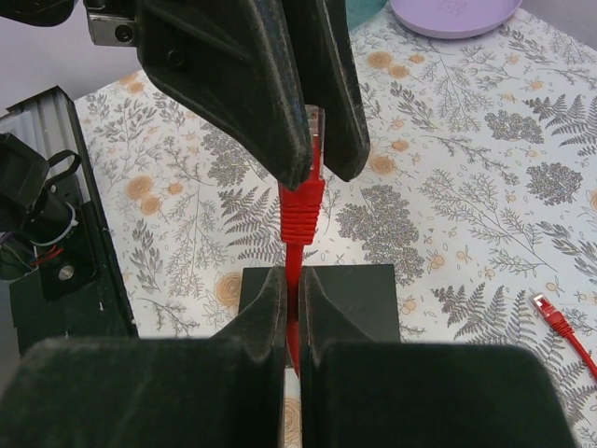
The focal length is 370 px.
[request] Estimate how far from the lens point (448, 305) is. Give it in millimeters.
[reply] 368 millimeters
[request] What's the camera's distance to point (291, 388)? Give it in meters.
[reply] 0.353 meters
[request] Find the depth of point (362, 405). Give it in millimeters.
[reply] 35 millimeters
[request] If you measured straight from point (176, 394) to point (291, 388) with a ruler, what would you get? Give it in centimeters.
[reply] 34.9 centimeters
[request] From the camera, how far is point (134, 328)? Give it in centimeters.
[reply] 40.9 centimeters
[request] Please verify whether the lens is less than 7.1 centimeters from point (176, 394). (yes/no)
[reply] yes
